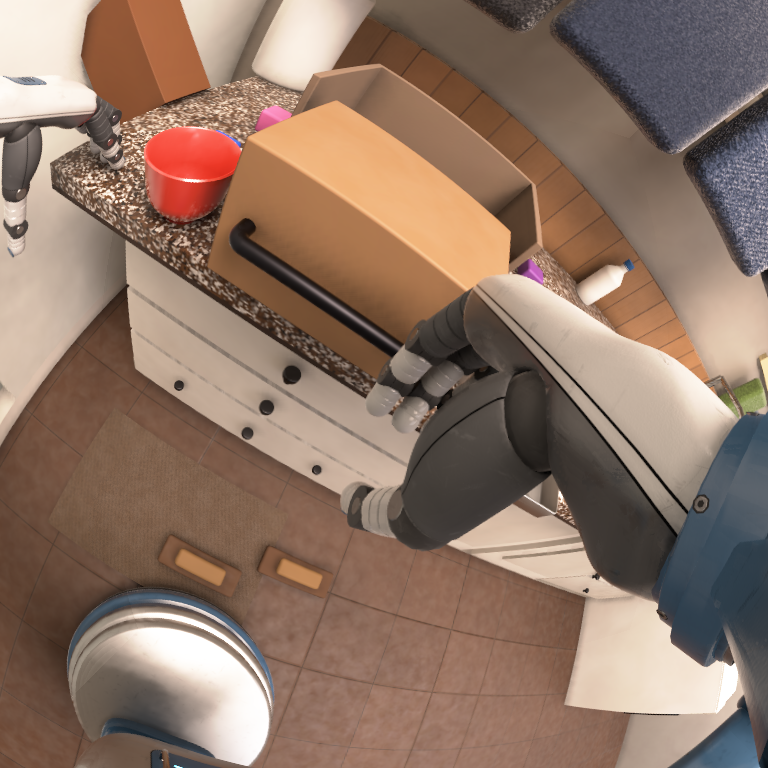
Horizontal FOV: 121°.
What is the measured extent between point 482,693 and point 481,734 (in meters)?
0.25

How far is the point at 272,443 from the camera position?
41.50 inches

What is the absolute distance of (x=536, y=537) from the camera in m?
1.01

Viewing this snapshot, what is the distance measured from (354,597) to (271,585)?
313 mm

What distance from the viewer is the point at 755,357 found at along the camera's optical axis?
3.008ft

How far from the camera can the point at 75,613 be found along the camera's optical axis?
25.53 inches

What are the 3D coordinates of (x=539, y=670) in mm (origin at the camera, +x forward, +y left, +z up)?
(1424, -850, -1566)

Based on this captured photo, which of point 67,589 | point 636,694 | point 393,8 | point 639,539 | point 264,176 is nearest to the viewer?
point 639,539

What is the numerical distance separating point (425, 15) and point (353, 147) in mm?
794

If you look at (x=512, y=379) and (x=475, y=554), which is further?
(x=475, y=554)

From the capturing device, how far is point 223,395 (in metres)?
0.91

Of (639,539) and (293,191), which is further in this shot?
(293,191)

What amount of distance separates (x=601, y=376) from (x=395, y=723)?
1.62 m

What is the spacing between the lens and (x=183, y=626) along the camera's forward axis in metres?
0.63

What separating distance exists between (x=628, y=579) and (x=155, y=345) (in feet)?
3.39

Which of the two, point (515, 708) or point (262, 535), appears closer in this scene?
point (262, 535)

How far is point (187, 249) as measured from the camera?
34.3 cm

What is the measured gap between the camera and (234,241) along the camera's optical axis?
0.820 feet

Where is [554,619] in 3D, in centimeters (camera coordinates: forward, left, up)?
(161.9, -97.7, -134.9)

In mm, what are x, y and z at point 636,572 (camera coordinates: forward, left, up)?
(61, -58, -43)

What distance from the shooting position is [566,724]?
1.34 meters

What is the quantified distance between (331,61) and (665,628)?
107.39 inches

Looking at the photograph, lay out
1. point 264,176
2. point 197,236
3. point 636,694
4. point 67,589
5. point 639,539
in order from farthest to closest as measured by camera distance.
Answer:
point 636,694 > point 67,589 > point 197,236 > point 264,176 > point 639,539
